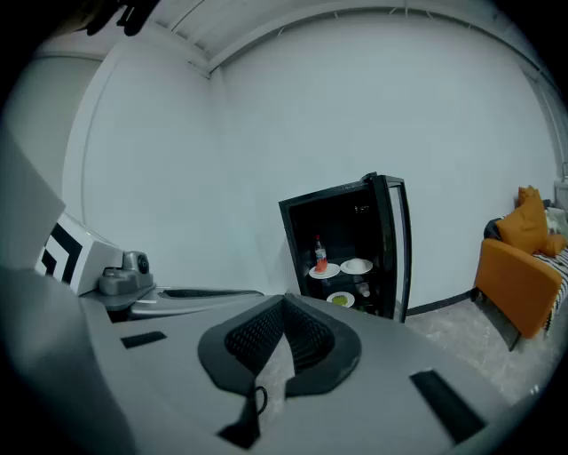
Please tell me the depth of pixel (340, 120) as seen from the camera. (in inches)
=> approximately 26.1 in
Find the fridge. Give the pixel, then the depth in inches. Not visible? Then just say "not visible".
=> (351, 244), 28.9 in
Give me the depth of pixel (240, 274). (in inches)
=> approximately 38.2 in
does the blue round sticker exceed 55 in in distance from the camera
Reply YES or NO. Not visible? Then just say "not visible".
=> not visible
